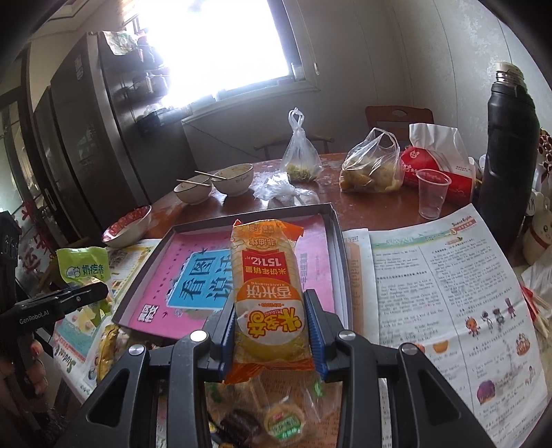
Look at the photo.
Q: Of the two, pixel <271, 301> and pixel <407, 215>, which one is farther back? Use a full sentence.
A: Between pixel <271, 301> and pixel <407, 215>, the greater distance from the camera belongs to pixel <407, 215>.
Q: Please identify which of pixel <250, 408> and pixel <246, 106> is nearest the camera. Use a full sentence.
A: Comparing pixel <250, 408> with pixel <246, 106>, the nearer to the camera is pixel <250, 408>.
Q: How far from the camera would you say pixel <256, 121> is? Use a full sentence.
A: Seen from the camera, pixel <256, 121> lies at a depth of 118.1 cm.
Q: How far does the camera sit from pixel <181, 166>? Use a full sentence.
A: The camera is separated from pixel <181, 166> by 120.2 cm.
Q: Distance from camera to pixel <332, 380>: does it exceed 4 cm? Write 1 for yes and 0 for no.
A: 1
